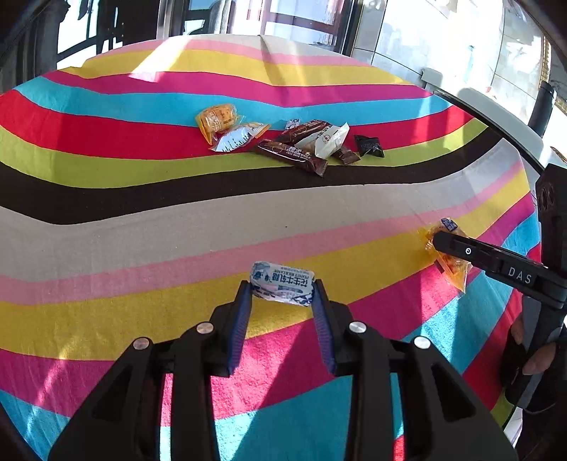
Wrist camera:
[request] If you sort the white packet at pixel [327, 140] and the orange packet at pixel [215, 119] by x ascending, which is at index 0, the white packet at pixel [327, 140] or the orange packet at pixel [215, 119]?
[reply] the orange packet
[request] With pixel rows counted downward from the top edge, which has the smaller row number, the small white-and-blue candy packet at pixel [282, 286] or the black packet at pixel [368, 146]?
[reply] the black packet
